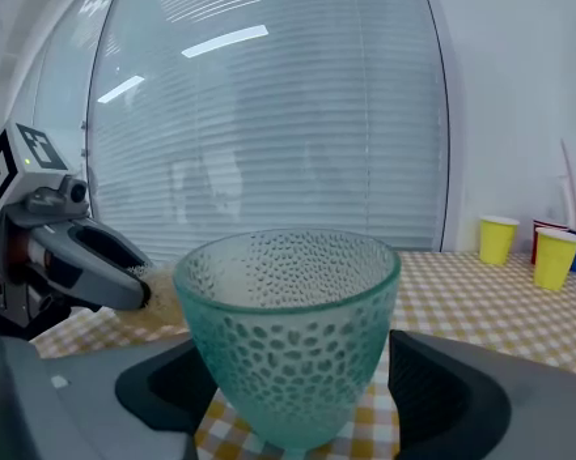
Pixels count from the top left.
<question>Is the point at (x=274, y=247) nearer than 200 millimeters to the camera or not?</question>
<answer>Yes</answer>
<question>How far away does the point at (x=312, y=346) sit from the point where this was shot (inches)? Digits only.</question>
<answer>1.6</answer>
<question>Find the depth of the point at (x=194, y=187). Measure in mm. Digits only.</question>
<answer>466</answer>
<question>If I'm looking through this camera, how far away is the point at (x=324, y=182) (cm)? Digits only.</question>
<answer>39.1</answer>
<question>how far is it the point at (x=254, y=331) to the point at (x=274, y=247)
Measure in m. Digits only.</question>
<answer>0.062</answer>
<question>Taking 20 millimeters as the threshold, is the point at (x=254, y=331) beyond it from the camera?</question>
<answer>Yes</answer>
